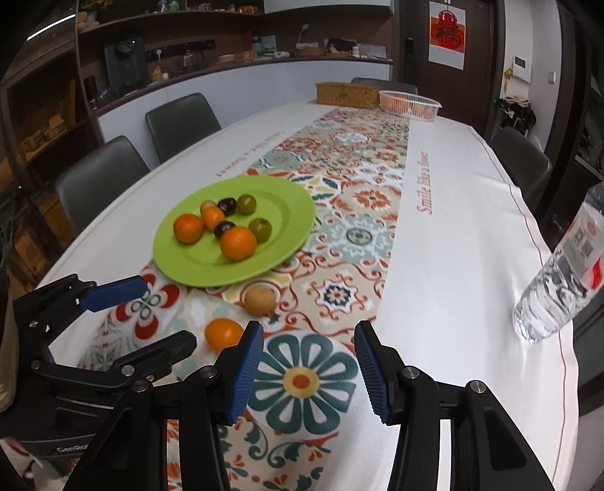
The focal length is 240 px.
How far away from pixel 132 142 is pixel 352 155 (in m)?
0.96

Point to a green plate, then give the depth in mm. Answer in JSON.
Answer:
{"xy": [289, 211], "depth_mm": 313}

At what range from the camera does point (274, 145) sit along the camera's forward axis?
0.54 m

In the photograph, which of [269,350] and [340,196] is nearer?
[269,350]

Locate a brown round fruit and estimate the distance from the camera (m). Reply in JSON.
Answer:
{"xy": [259, 301], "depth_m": 0.206}

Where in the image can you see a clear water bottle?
(569, 274)

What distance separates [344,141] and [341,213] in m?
0.30

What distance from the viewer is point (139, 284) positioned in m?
0.15

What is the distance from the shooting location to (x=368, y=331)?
0.10m

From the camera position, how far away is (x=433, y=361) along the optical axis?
169 mm

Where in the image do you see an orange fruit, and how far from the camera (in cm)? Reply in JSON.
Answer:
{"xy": [222, 333], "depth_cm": 17.8}

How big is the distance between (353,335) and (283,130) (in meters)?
0.60

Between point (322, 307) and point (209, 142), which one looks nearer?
point (322, 307)

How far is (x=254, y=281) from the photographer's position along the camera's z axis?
24.6cm

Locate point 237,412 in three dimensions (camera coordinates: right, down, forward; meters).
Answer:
(-0.023, 0.057, 0.066)

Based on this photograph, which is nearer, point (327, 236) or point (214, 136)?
point (327, 236)

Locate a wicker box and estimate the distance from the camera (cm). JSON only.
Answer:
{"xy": [346, 94], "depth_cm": 83.4}

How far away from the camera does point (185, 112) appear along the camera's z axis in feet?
3.10

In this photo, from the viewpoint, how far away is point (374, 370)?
8.1cm

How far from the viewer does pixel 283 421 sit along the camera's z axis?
5.75 inches

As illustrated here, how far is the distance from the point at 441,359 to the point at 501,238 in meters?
0.24

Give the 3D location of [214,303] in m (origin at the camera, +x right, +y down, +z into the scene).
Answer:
(-0.090, 0.058, 0.230)
